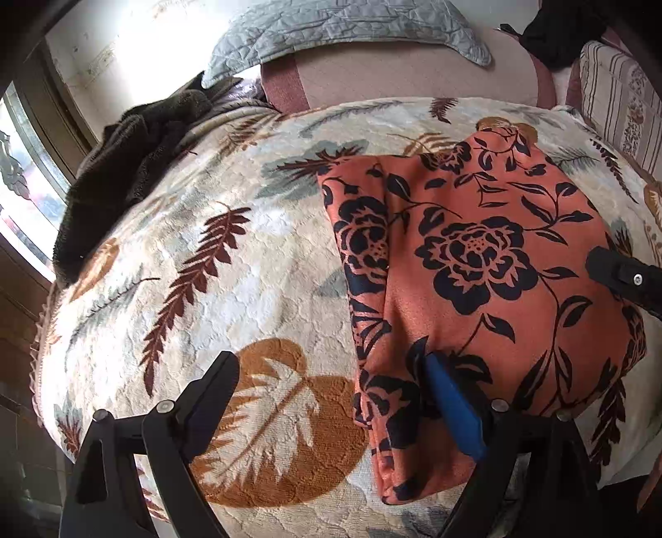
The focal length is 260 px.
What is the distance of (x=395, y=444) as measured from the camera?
0.228 feet

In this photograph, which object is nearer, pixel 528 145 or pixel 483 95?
pixel 528 145

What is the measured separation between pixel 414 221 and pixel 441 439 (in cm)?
12.5

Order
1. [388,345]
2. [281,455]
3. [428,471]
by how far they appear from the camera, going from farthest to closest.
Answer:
[281,455]
[388,345]
[428,471]

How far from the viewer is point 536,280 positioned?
0.10m

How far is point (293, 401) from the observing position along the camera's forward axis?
14.8 cm

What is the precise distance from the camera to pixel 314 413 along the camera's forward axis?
0.14m

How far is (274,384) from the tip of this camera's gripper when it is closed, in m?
0.06

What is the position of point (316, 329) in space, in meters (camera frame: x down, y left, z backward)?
(0.031, 0.009, -0.174)

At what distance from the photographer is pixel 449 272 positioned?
12.2 cm

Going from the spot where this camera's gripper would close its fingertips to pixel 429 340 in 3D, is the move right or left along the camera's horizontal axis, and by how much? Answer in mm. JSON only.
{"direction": "right", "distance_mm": 43}

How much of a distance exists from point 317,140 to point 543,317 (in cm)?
36.4

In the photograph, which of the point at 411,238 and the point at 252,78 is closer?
the point at 411,238

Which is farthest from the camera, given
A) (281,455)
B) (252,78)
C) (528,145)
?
(252,78)

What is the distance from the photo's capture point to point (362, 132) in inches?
13.09

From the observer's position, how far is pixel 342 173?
0.563 feet

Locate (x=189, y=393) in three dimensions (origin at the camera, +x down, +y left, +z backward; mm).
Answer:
(38, 50, -73)

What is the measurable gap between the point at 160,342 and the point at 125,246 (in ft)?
0.75

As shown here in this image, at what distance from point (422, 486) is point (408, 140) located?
0.36 m

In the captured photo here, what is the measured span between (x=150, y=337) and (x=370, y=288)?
211 mm

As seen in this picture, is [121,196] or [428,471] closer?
[428,471]

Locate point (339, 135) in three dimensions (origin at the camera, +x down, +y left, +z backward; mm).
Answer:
(-227, -13, -339)

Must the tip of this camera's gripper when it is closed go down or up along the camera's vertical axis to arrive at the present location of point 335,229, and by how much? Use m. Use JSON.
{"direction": "up", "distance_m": 0.068}

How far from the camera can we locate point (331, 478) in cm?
11.8

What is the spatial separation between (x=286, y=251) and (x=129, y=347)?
192mm

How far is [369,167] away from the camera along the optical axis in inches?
7.05

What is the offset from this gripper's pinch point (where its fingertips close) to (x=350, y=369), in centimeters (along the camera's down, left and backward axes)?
(1.9, -1.3, -2.3)
